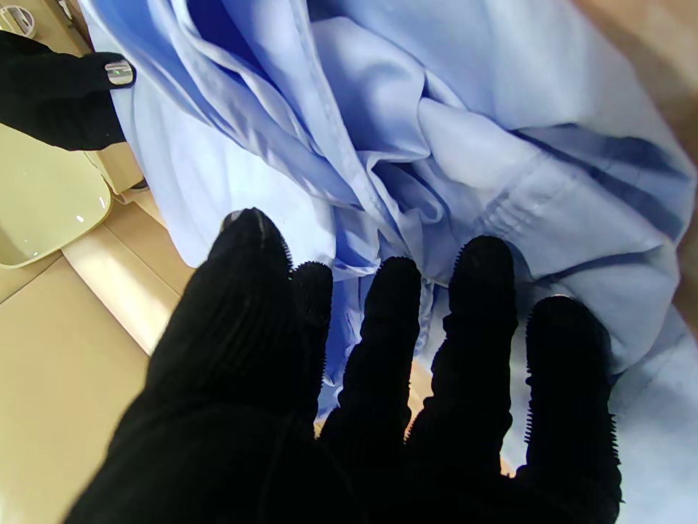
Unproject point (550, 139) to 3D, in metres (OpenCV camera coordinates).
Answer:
(0.050, -0.031, 0.104)

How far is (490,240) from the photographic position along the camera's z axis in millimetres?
119

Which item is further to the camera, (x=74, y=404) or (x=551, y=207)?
(x=74, y=404)

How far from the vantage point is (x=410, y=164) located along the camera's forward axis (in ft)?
0.435

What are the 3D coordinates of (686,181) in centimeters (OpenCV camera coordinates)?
(7.3, -1.7, 9.1)

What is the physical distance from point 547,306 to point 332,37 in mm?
102

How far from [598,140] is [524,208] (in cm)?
2.2

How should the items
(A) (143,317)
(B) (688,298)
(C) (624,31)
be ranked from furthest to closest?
1. (A) (143,317)
2. (B) (688,298)
3. (C) (624,31)

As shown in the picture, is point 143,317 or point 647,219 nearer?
point 647,219

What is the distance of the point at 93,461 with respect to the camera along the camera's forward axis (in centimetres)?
41.3

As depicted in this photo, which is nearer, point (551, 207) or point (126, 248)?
point (551, 207)

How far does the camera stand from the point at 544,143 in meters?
0.105

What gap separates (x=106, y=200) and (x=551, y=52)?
2.050 feet

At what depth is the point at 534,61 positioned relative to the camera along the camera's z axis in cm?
9.3

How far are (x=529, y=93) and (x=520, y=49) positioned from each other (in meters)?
0.010

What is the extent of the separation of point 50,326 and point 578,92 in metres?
0.615

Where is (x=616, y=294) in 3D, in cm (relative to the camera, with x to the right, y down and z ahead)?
(6.9, 0.8, 10.6)

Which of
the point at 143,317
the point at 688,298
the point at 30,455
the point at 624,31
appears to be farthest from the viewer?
the point at 143,317

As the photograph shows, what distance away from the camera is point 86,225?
56.2 centimetres

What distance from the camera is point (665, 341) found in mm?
110

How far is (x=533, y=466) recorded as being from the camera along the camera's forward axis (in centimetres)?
10.1

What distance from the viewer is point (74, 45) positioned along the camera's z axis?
42.1cm

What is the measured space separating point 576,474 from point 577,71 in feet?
0.300
